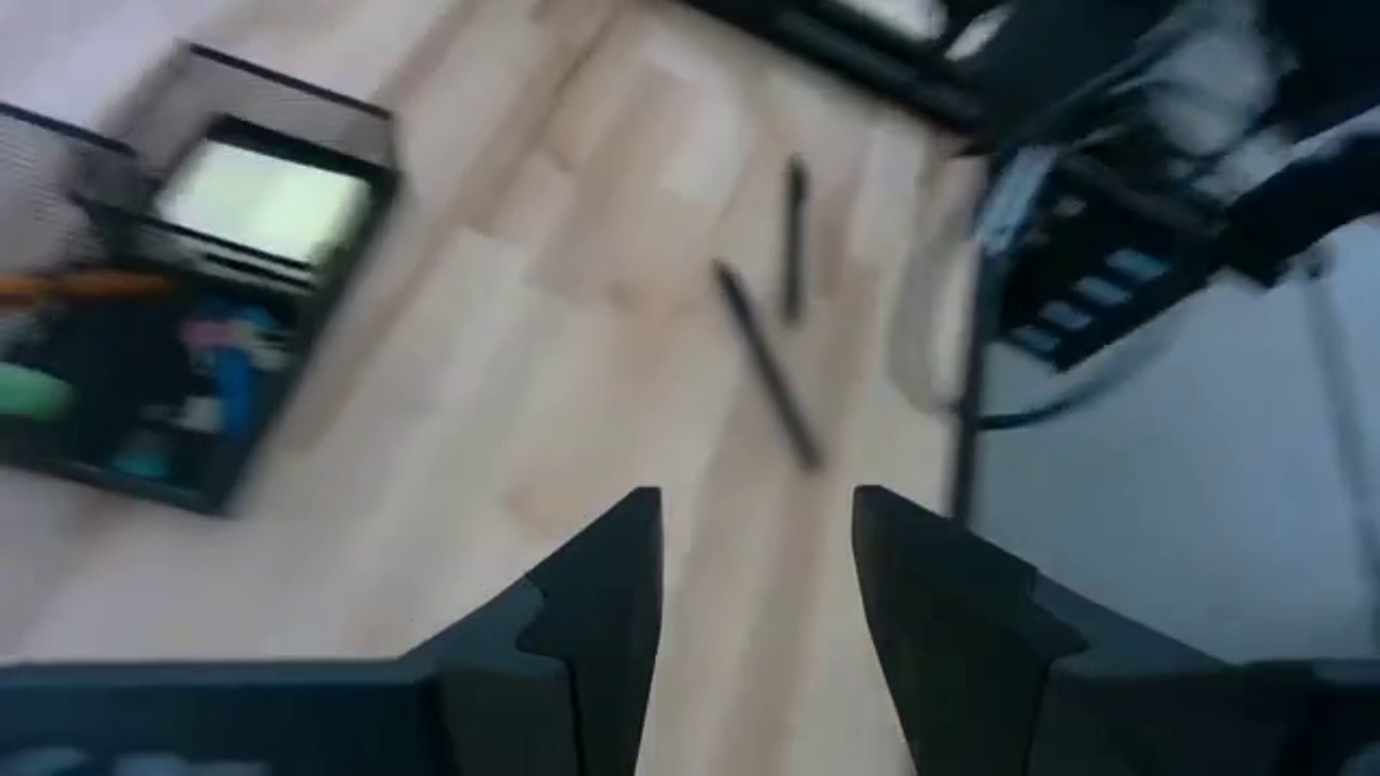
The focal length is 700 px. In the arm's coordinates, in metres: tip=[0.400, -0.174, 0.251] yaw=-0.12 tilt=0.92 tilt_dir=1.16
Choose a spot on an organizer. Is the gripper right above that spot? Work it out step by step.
Organizer: pixel (180, 363)
Where the gripper would land: (530, 694)
Gap right in the image ≈ -0.174 m
Gap up in the image ≈ 0.132 m
Image right, in the arm's axes = (cos(yaw), sin(yaw)) = (cos(-0.12), sin(-0.12)) = (0.993, -0.120)
Image up, in the arm's axes = (-sin(yaw), cos(yaw)) = (0.120, 0.993)
Move = gap right × image right + gap up × image up = -0.174 × (0.993, -0.120) + 0.132 × (0.120, 0.993) = (-0.157, 0.152) m
New position = tip + move = (0.400, -0.174) + (-0.157, 0.152) = (0.243, -0.022) m
Length of the move = √((-0.157)² + 0.152²) = 0.219 m
Lined up (within 0.02 m)? 0.219 ≥ 0.02, so no
